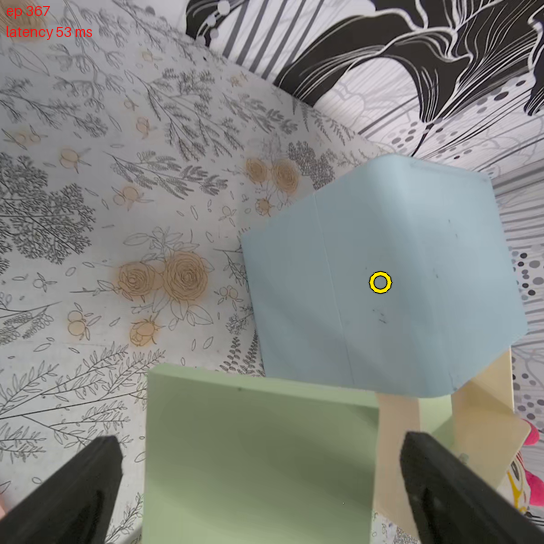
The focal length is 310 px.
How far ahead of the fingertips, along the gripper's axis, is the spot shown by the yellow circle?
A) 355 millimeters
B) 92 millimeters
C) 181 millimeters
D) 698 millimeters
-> B
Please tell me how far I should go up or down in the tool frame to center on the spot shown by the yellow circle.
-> 4 millimeters up.
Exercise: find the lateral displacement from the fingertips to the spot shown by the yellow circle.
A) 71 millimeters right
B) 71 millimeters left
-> A
